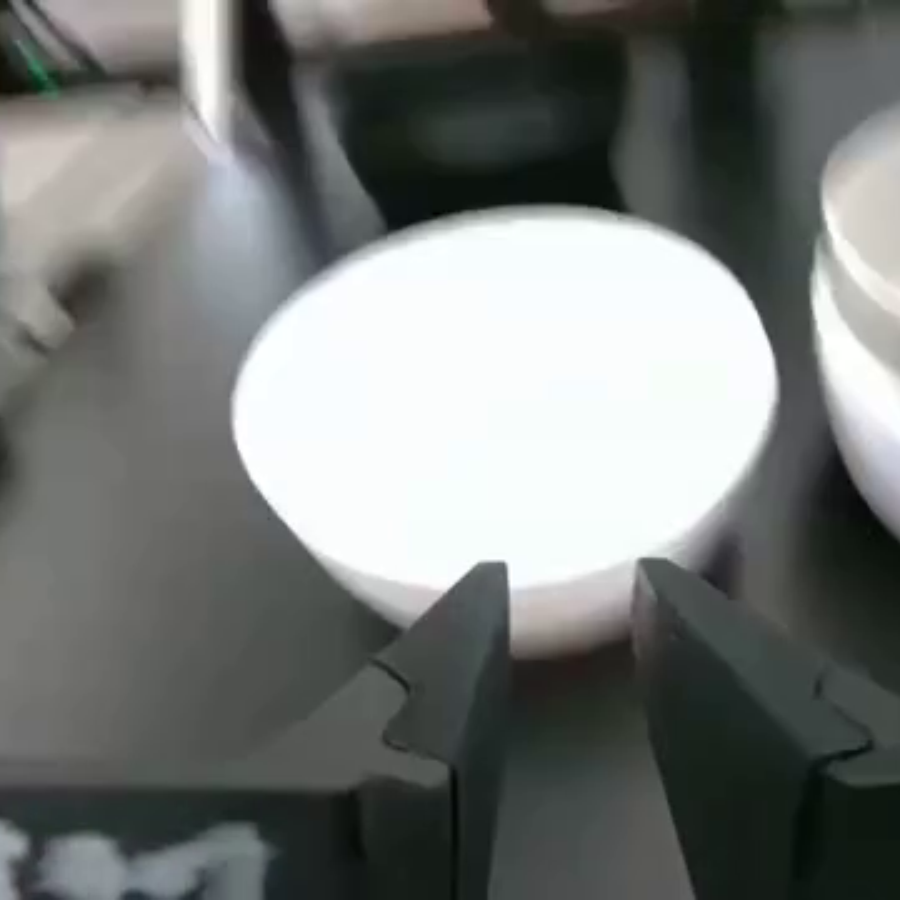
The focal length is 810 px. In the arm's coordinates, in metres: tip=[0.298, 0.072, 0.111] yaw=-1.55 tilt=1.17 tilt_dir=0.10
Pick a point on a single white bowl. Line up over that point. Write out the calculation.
Single white bowl: at (501, 413)
Spot straight below the gripper: (630, 896)
Offset right in the picture ≈ -0.030 m
Offset up in the picture ≈ 0.167 m
Picture right, in the arm's axes = (cos(yaw), sin(yaw)) = (cos(-1.55), sin(-1.55)) = (0.021, -1.000)
Picture up, in the arm's axes = (-sin(yaw), cos(yaw)) = (1.000, 0.021)
Move = offset right × picture right + offset up × picture up = -0.030 × (0.021, -1.000) + 0.167 × (1.000, 0.021) = (0.166, 0.034) m
Target = tip + move = (0.298, 0.072) + (0.166, 0.034) = (0.464, 0.106) m
Length of the move = √(0.166² + 0.034²) = 0.169 m
Lined up before the move (within 0.02 m)? 0.169 ≥ 0.02, so no
